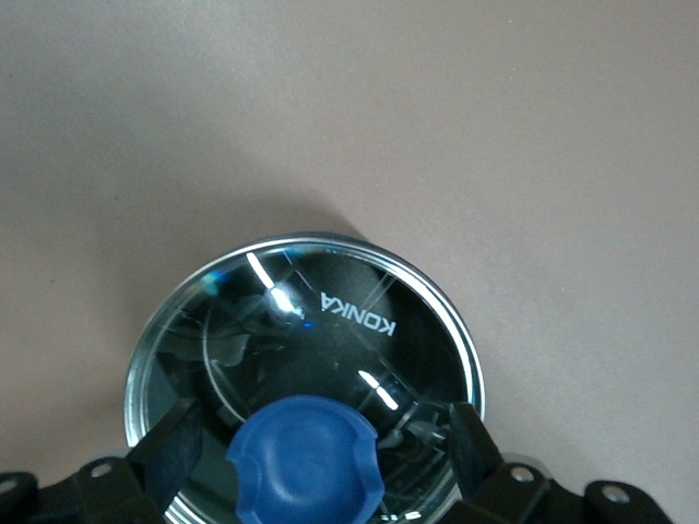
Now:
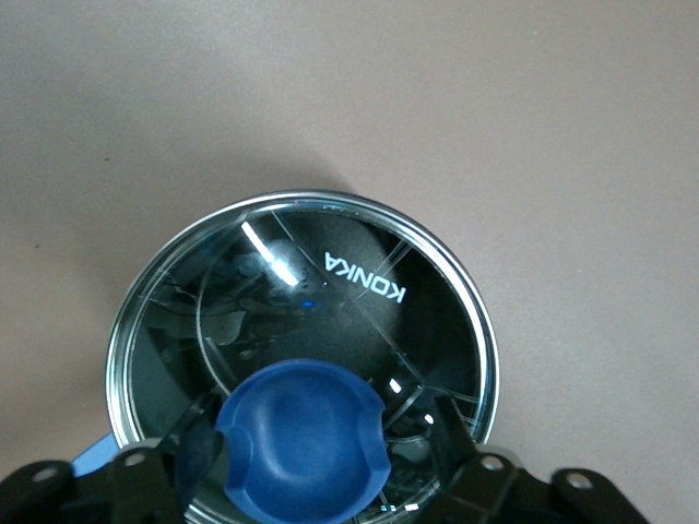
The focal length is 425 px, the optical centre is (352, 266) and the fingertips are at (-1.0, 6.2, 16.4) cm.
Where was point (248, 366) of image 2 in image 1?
[252, 386]
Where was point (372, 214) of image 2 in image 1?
[364, 255]
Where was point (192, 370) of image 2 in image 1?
[200, 391]
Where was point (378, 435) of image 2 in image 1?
[372, 460]
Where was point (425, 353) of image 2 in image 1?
[418, 371]
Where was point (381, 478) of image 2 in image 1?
[376, 498]
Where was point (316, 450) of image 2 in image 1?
[317, 474]
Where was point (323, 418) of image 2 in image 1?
[323, 446]
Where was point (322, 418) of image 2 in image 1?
[322, 446]
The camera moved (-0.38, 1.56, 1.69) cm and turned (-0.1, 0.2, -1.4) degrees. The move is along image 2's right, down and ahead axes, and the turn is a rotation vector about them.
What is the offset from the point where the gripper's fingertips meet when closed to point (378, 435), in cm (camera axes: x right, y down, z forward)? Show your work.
In image 1: (372, 460)
Lens distortion: small
Corrected for the turn = (372, 460) rotated by (0.1, -0.2, 1.4) degrees = (366, 459)
Shift in y = 459 - 435 = 24 px
Pixels from centre = 459 - 266 = 193 px
Depth = (focal length * move down - pixels from centre * move ahead) / shift = (425 * 1.56 - 193 * 1.69) / 24 = (663 - 326.17) / 24 = 336.83 / 24 = 14.0 cm
Right of the camera = (x - centre x) * depth / focal length = (378 - 352) * 14.0 / 425 = 0.9 cm
Down from the camera = (y - centre y) * depth / focal length = (435 - 266) * 14.0 / 425 = 5.6 cm
From the fingertips = (right, down, depth) - fingertips = (0.9, 5.6, 14.0) - (-1.0, 6.2, 16.4) = (1.9, -0.6, -2.4) cm
Between the fingers? yes
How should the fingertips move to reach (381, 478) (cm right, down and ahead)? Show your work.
In image 1: (376, 498)
Lens distortion: small
Corrected for the turn = (376, 498) rotated by (0.1, -0.2, 1.4) degrees = (369, 497)
Shift in y = 497 - 478 = 19 px
Pixels from centre = 497 - 266 = 231 px
Depth = (focal length * move down - pixels from centre * move ahead) / shift = (425 * 1.56 - 231 * 1.69) / 19 = (663 - 390.39) / 19 = 272.61 / 19 = 14.3 cm
Right of the camera = (x - centre x) * depth / focal length = (381 - 352) * 14.3 / 425 = 1.0 cm
Down from the camera = (y - centre y) * depth / focal length = (478 - 266) * 14.3 / 425 = 7.1 cm
From the fingertips = (right, down, depth) - fingertips = (1.0, 7.1, 14.3) - (-1.0, 6.2, 16.4) = (2.0, 0.9, -2.1) cm
Between the fingers? maybe
